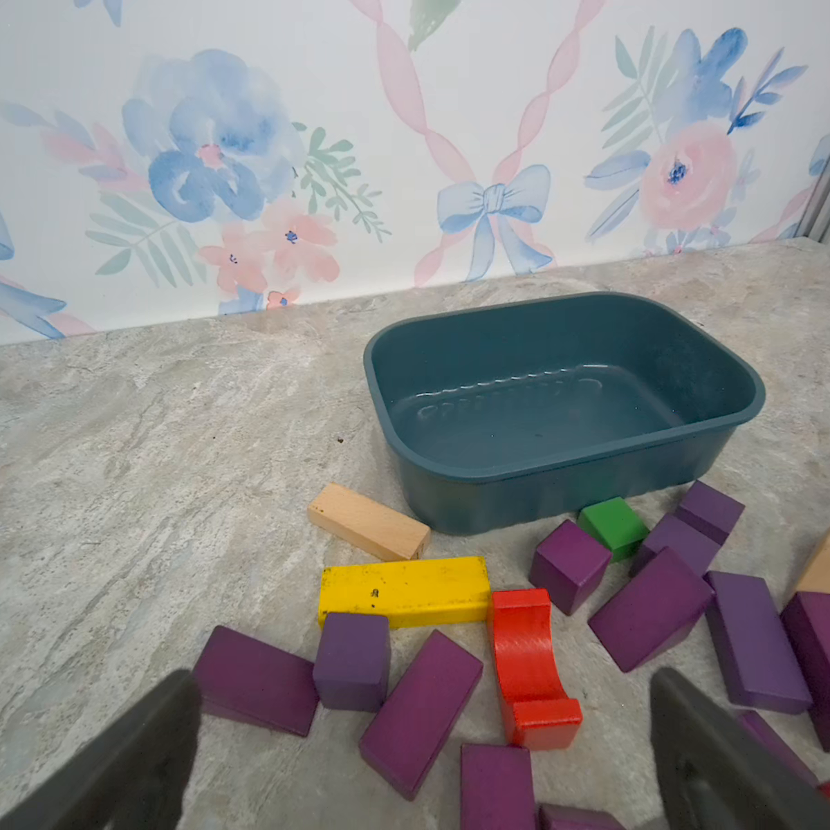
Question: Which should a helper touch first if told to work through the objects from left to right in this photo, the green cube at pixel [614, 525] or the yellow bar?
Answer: The yellow bar

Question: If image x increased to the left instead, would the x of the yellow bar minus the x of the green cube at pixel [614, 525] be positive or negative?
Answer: Positive

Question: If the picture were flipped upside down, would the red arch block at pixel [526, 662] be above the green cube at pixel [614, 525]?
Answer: Yes

